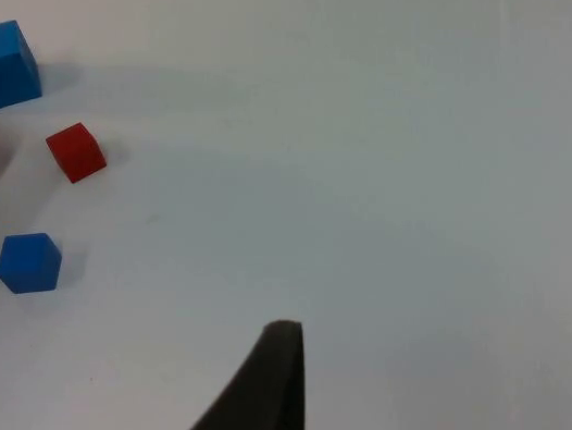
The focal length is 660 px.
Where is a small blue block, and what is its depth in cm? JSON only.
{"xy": [29, 263], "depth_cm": 43.6}
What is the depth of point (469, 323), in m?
0.42
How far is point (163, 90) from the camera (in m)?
0.58
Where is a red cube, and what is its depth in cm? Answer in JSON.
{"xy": [75, 149], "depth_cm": 50.1}
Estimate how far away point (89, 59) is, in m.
0.61
